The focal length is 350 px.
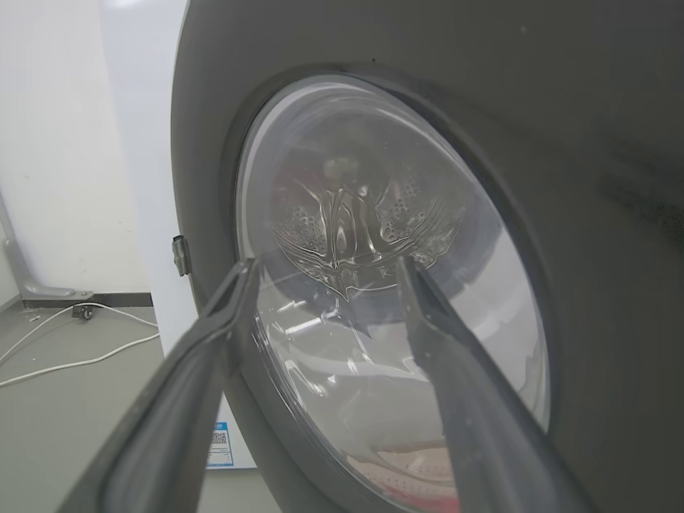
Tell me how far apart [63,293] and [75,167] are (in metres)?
0.400

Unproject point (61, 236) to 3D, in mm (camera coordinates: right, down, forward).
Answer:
(-821, -59, 983)

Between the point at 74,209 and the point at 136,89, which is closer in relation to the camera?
the point at 136,89

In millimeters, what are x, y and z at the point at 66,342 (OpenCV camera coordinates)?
(-772, 242, 947)

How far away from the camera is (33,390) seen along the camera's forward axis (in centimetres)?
78.8

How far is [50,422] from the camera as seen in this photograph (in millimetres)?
716

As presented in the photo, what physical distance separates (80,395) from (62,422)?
8.1 centimetres

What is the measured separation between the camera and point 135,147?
1.255 feet

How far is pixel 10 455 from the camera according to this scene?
63.8 cm

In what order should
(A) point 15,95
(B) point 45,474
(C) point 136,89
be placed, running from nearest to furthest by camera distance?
(C) point 136,89 < (B) point 45,474 < (A) point 15,95

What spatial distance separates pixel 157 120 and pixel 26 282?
1.016 metres

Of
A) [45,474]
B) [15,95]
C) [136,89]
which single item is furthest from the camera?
[15,95]

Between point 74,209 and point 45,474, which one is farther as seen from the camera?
point 74,209

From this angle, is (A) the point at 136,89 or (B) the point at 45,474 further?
(B) the point at 45,474

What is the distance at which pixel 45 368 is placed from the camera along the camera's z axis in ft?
2.811

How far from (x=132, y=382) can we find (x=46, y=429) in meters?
0.179

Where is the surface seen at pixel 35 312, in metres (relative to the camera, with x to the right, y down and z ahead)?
(-0.965, 0.177, 1.052)

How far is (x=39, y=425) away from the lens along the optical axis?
2.316 ft

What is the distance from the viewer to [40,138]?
2.834 ft

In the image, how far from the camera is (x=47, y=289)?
3.385 feet

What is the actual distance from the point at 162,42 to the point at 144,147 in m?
0.112

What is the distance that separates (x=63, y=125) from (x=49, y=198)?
21.8cm

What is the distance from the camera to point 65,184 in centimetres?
92.0
